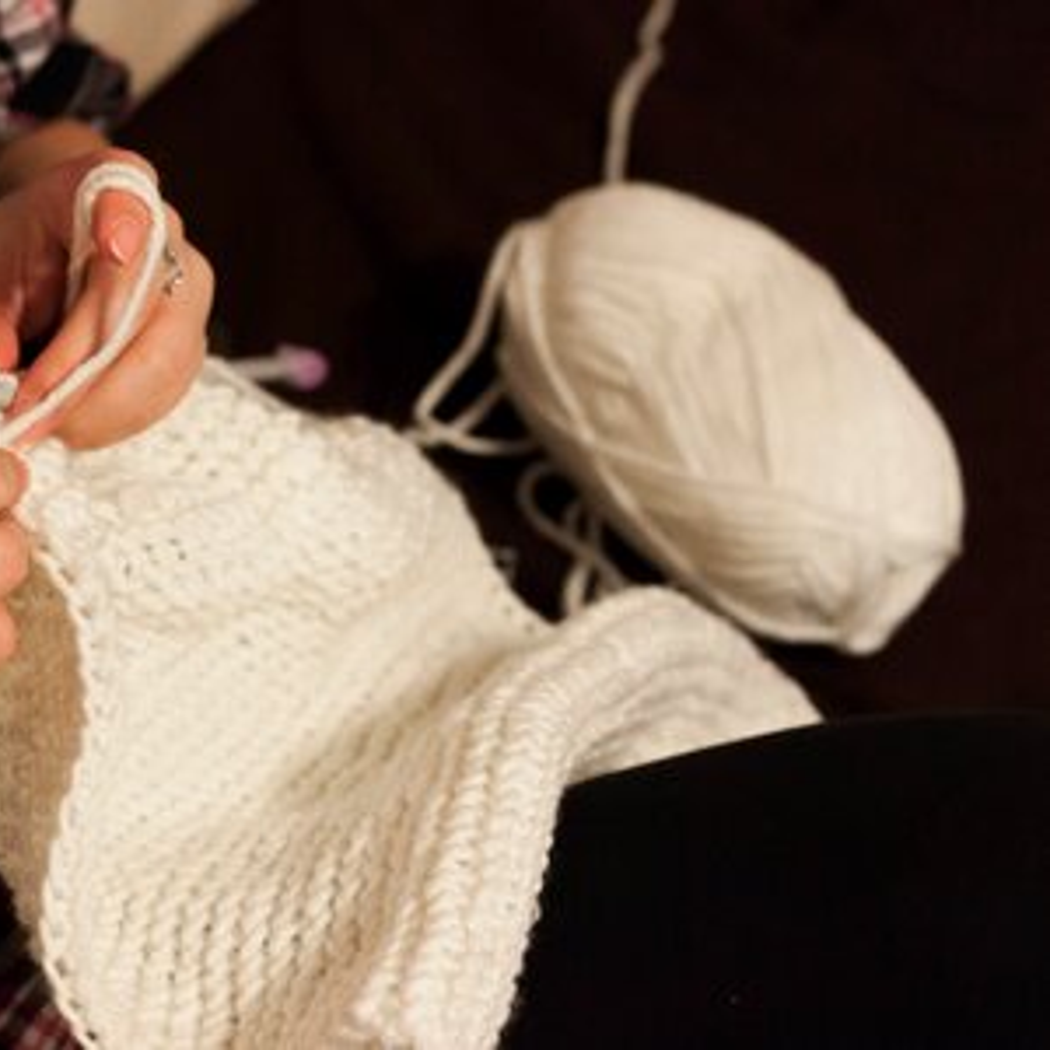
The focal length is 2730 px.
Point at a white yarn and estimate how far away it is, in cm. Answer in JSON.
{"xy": [729, 411], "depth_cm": 75.7}
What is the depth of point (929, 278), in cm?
80.5
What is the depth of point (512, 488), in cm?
80.6
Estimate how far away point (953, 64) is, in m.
0.849
